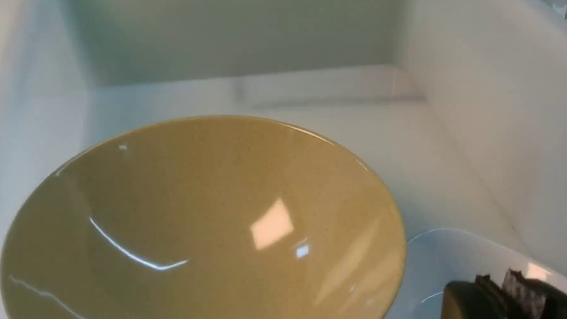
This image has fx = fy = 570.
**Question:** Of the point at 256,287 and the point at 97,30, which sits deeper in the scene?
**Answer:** the point at 97,30

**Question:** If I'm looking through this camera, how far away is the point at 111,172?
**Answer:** about 39 cm

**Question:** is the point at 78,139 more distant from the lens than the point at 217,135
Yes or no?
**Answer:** yes

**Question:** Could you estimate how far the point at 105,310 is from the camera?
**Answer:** about 34 cm

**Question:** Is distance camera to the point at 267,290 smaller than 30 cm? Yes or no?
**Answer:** no

